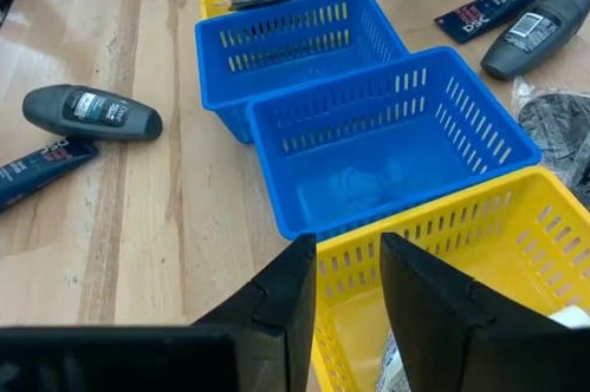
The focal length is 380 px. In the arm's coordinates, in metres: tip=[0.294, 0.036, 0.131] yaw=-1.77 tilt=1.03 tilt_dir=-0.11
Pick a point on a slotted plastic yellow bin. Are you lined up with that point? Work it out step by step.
Slotted plastic yellow bin: at (485, 262)
Going straight down, the gripper lands at: (364, 360)
Error right in the image ≈ 0.080 m
Error up in the image ≈ 0.054 m
Image right, in the arm's axes = (cos(yaw), sin(yaw)) = (cos(-1.77), sin(-1.77)) = (-0.198, -0.980)
Image up, in the arm's axes = (-sin(yaw), cos(yaw)) = (0.980, -0.198)
Move = error right × image right + error up × image up = 0.080 × (-0.198, -0.980) + 0.054 × (0.980, -0.198) = (0.037, -0.089) m
Target = tip + move = (0.294, 0.036) + (0.037, -0.089) = (0.331, -0.053) m
Length of the move = √(0.037² + (-0.089)²) = 0.096 m
Lined up (within 0.02 m)? 0.096 ≥ 0.02, so no
